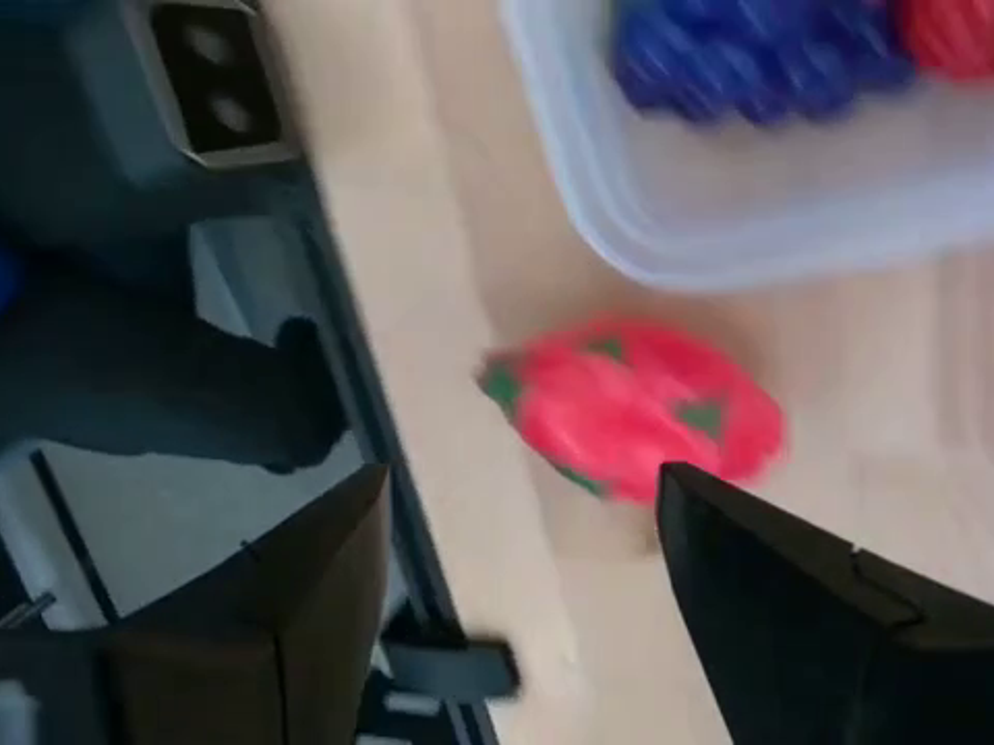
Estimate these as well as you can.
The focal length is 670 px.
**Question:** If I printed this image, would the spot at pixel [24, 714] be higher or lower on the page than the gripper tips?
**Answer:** Lower

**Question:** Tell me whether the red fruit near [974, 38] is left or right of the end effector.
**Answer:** Right

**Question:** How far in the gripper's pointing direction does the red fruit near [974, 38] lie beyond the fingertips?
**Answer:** 2.8 centimeters

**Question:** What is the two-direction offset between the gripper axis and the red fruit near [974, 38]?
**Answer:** Right: 7.6 centimeters, then up: 7.0 centimeters

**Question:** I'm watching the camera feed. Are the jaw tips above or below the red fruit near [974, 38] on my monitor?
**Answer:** Below

